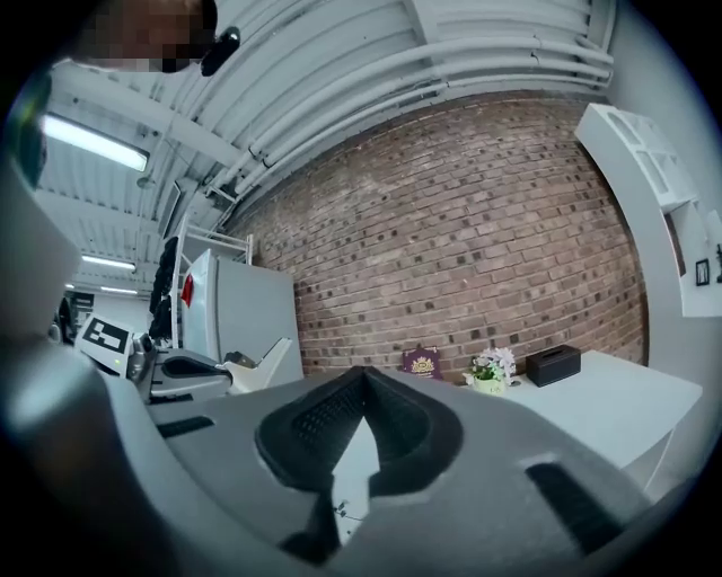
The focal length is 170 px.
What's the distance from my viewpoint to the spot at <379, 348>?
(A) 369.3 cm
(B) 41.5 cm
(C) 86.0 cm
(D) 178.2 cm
(C)
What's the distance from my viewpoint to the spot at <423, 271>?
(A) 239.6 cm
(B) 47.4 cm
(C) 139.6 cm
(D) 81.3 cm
(D)
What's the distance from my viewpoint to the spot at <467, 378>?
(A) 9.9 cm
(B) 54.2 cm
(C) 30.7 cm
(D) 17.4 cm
(B)
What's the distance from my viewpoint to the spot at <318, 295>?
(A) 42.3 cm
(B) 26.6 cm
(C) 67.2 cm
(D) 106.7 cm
(D)
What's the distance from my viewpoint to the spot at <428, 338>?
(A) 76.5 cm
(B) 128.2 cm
(A)
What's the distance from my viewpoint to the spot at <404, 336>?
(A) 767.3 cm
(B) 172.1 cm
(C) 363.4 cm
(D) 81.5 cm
(D)
